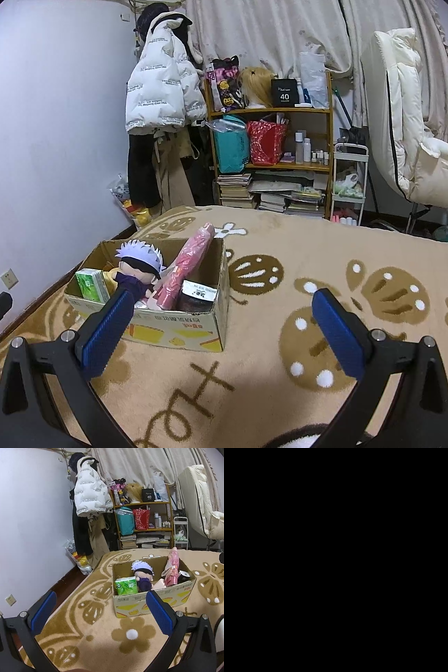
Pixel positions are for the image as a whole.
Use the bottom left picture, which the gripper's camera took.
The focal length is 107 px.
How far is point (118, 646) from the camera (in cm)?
20.0
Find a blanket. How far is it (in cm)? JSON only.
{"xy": [85, 634], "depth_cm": 25.4}
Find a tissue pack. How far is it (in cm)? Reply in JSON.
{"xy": [126, 586], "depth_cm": 25.5}
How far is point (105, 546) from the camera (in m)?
1.300
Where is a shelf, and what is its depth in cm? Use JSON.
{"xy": [153, 529], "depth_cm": 111.7}
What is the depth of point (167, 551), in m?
0.573
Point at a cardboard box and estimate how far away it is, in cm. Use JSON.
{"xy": [136, 605], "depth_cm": 24.7}
